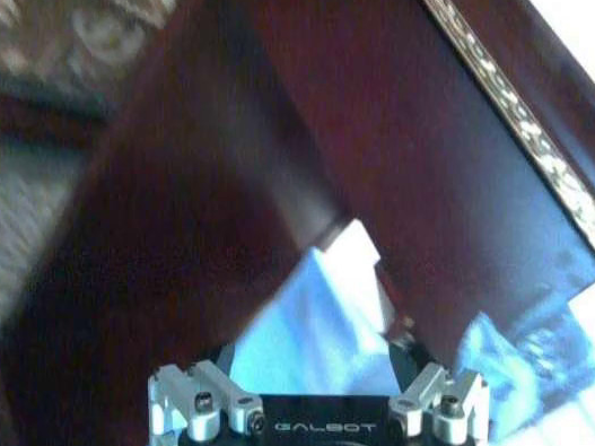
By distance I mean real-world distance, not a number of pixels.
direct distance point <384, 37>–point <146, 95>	26.5 cm
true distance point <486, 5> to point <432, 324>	18.7 cm
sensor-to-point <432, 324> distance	28.9 cm
